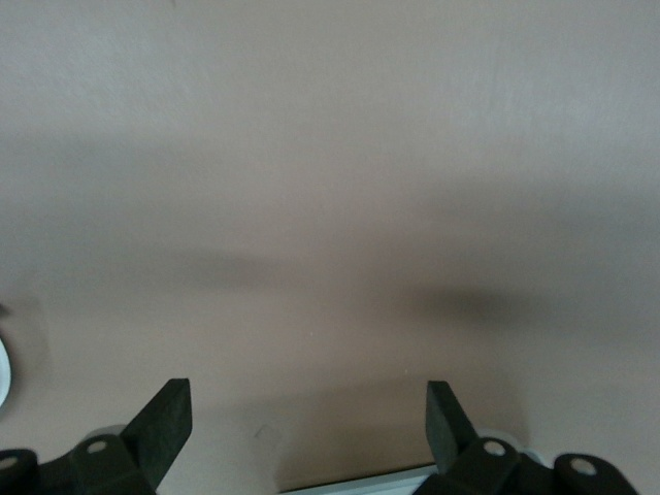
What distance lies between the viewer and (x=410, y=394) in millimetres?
387

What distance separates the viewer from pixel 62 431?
0.399 m

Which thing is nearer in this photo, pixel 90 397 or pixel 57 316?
pixel 57 316

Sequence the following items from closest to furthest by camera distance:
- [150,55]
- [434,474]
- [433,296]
[434,474], [150,55], [433,296]

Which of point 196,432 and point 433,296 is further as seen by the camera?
point 196,432

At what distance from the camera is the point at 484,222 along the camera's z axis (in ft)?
1.106

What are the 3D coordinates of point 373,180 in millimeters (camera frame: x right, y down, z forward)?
(33, -58, 327)

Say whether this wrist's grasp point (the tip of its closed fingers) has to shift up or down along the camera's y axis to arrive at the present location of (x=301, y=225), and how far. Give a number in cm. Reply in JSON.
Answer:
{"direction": "up", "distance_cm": 8.5}

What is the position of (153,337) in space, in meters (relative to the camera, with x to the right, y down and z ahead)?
(-0.167, 0.079, 0.368)

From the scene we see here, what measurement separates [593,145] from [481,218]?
104mm

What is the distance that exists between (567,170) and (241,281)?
289mm

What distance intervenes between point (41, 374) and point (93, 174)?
0.677ft

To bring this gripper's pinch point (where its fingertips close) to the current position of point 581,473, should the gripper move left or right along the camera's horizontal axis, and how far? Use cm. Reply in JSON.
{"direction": "right", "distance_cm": 6.8}

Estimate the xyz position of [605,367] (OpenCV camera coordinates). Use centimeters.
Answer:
(26.1, 11.1, 37.9)

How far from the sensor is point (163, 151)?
0.319m

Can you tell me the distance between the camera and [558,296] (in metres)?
0.357

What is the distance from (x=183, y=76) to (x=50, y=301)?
234 millimetres

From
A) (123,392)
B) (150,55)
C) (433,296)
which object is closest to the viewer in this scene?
(150,55)

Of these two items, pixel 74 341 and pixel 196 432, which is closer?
pixel 74 341

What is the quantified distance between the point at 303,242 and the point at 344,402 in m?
0.166

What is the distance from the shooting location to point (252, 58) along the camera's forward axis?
29.9 centimetres

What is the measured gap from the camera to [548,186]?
1.077 ft

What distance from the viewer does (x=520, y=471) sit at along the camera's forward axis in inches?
3.89

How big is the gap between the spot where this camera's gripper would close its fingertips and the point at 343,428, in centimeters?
26.1

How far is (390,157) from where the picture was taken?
0.321 metres

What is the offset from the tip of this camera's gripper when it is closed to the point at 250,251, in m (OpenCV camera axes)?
(-0.061, -0.063, 0.180)

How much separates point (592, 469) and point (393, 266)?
259mm
